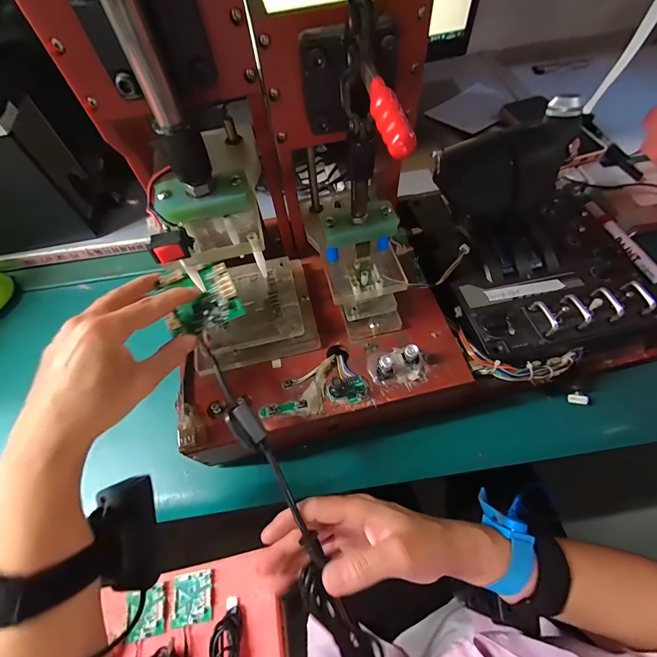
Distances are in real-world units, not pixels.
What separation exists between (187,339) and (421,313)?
206 millimetres

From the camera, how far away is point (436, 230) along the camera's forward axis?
1.259 feet

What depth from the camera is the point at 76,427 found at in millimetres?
192

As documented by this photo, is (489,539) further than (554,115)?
No

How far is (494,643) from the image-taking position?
239mm

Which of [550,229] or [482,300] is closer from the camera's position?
[482,300]

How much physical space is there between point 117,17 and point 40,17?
0.059 metres

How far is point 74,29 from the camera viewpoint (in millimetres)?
168

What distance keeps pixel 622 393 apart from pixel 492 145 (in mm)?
322

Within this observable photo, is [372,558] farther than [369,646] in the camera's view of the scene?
No

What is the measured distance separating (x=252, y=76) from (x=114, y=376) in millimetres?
202

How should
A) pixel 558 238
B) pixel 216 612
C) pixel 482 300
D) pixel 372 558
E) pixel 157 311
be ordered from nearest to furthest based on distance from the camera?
1. pixel 372 558
2. pixel 157 311
3. pixel 482 300
4. pixel 558 238
5. pixel 216 612

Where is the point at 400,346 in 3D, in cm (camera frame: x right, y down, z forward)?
(6.6, 1.6, 30.5)

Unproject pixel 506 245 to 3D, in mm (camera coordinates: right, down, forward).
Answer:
(189, -89, 357)

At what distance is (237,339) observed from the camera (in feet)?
0.944

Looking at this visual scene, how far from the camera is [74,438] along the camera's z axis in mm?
193

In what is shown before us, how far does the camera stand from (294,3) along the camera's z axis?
45.3 centimetres

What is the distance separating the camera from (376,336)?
12.13 inches

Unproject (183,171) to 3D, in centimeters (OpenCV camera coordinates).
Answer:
(-8.7, -9.4, 20.1)

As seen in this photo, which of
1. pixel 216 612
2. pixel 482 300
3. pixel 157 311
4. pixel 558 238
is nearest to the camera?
pixel 157 311

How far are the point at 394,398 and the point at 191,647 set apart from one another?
482 millimetres

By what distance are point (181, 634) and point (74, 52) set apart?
0.638 m

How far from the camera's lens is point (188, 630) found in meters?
0.466
